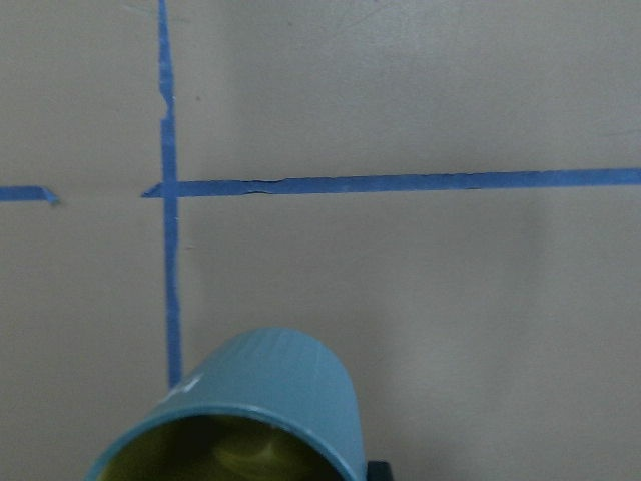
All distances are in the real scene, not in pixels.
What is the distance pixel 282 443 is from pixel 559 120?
239 millimetres

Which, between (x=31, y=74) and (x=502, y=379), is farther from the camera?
(x=31, y=74)

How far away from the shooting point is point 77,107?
304mm

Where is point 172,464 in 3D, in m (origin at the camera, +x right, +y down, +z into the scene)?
(-0.059, 0.089, 0.182)

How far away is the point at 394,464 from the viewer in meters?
0.291

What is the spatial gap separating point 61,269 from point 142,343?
0.074m

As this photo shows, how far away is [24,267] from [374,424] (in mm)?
253

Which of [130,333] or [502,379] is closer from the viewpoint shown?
[502,379]

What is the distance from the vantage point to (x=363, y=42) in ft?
0.941

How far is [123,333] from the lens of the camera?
306mm

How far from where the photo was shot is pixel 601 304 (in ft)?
0.914

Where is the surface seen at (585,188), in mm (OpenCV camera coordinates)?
(158, -30, 277)

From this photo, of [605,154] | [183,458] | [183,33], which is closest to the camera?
[183,458]

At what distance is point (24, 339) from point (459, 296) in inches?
11.36

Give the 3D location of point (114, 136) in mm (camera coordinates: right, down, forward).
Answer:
(-135, -67, 302)

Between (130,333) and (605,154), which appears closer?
(605,154)

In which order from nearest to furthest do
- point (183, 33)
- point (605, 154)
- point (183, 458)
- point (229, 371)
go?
1. point (229, 371)
2. point (183, 458)
3. point (605, 154)
4. point (183, 33)

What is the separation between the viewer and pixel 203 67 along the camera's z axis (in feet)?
0.971

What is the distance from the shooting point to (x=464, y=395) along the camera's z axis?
0.941 ft

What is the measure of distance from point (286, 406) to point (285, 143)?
0.188 metres

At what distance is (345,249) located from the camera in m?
0.291

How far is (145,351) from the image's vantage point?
0.999 feet
